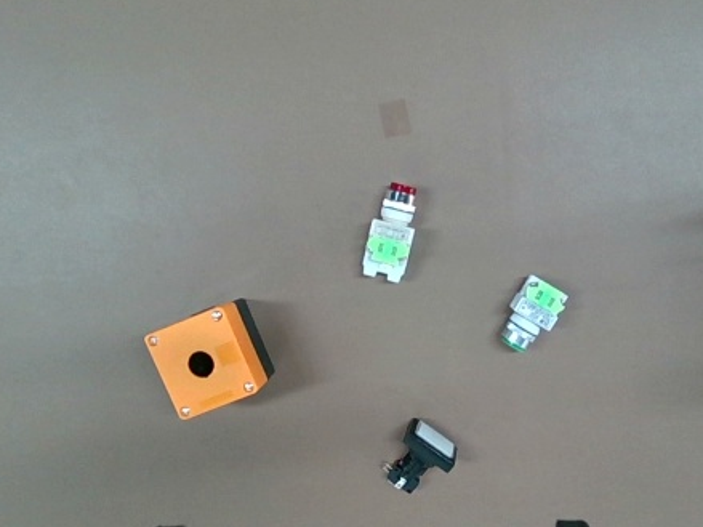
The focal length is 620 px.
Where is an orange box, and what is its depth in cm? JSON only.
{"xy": [212, 361], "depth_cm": 51.6}
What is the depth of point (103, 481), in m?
0.590
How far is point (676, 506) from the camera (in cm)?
58.9
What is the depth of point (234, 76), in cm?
53.6
